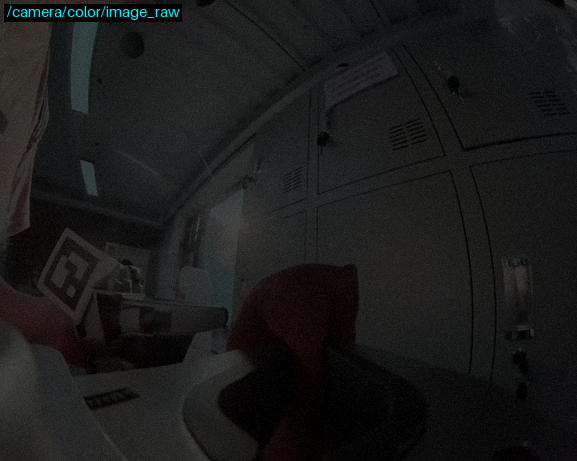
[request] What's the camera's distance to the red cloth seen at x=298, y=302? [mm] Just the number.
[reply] 98
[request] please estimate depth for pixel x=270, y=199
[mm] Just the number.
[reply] 533
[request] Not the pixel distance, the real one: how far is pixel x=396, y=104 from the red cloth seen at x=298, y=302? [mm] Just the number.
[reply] 443
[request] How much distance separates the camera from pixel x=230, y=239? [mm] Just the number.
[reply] 2487
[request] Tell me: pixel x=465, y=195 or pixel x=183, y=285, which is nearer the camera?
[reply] pixel x=465, y=195
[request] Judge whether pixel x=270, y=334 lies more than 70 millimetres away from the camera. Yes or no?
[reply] yes
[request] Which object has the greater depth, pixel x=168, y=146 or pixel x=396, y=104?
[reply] pixel x=168, y=146
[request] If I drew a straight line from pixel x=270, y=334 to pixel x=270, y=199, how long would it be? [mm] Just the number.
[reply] 460
